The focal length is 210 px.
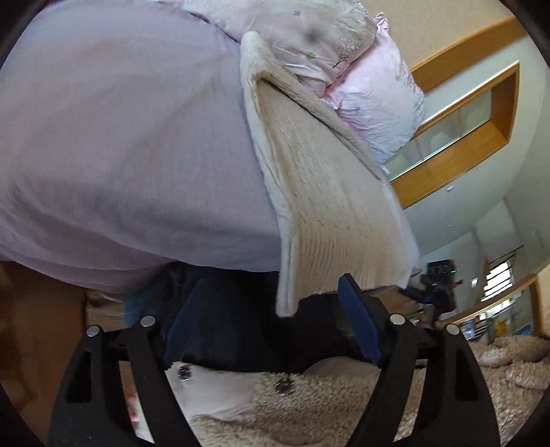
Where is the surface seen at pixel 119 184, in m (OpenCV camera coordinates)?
(-0.062, -0.016, 0.067)

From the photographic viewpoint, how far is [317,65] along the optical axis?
0.400 meters

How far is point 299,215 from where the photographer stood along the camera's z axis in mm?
135

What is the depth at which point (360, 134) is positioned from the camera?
62.9cm

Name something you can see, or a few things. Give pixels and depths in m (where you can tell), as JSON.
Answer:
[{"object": "lilac bed sheet", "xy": [131, 144], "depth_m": 0.075}, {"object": "cream cable-knit sweater", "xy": [320, 193]}]

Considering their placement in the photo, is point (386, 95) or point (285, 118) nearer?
point (285, 118)

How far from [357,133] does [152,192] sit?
712mm

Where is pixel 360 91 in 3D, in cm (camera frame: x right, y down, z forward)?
(25.3, -38.8, 49.0)

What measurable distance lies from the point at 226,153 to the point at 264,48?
26.1 centimetres

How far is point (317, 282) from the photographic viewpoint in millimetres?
144

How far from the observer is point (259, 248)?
125mm

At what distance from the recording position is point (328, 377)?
17.9 centimetres

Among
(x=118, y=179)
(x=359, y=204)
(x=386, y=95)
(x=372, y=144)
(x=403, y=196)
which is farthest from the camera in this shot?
(x=403, y=196)

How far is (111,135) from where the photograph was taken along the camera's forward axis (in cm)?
6.8

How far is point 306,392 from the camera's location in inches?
6.54

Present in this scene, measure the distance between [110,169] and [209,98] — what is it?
106 mm

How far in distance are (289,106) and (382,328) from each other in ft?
0.906

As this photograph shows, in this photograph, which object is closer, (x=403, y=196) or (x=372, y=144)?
(x=372, y=144)
